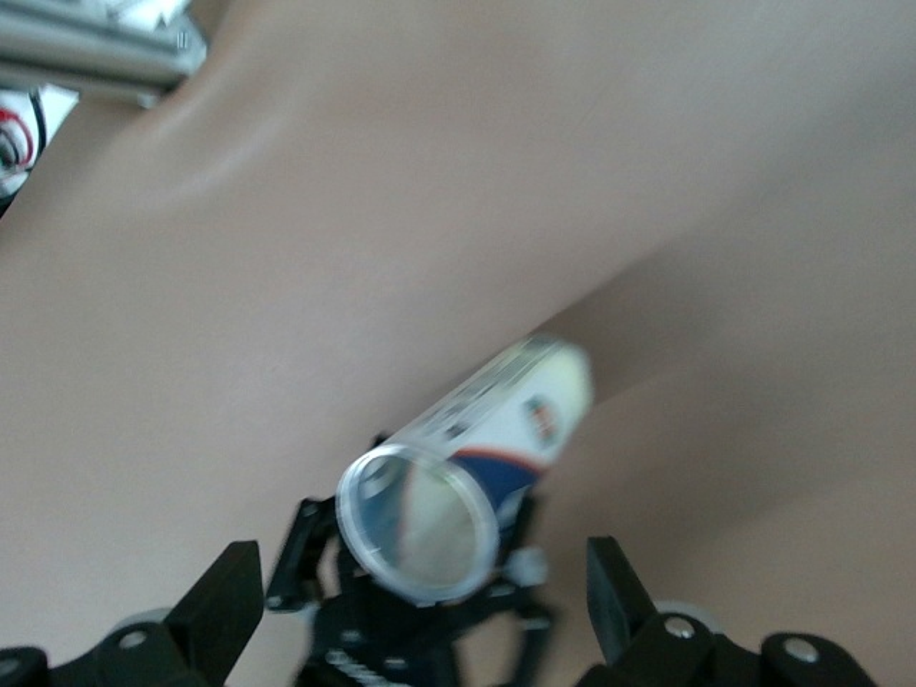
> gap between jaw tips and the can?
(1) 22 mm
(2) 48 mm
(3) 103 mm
3
